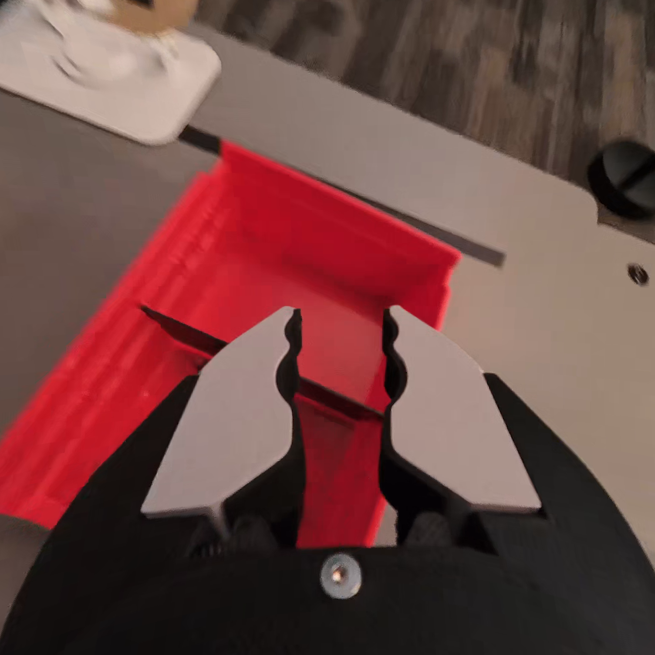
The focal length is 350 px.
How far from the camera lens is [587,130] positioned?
1605 millimetres

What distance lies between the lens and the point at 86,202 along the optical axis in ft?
1.197

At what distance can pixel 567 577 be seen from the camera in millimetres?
51

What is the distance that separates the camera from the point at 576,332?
40.2 cm

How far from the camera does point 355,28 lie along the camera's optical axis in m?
1.596

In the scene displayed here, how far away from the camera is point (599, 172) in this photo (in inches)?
57.43

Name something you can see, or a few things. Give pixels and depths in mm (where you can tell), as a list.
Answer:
- dark divider (181,334)
- red bin (118,388): 267 mm

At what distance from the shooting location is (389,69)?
5.074 feet

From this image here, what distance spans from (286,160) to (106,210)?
0.644ft

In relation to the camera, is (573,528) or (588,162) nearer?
(573,528)

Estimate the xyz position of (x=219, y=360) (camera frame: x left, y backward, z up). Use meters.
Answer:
(0.030, -0.101, -0.010)

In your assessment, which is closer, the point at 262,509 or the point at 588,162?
the point at 262,509

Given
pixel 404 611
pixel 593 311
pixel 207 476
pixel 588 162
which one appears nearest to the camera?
pixel 404 611

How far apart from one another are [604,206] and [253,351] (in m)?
1.925

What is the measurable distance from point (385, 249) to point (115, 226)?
0.268 m

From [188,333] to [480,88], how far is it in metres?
1.893

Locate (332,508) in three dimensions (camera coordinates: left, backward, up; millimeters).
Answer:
(-5, -289, -151)

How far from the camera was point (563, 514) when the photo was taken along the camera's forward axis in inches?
2.34
